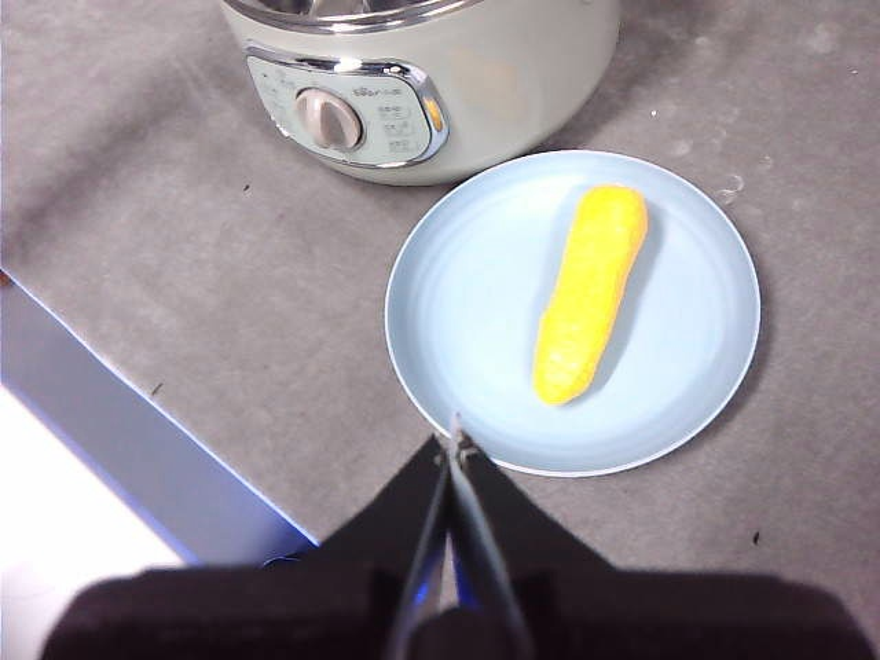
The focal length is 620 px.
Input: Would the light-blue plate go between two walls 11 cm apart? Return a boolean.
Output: False
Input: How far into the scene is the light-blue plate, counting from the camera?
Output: 37.8 cm.
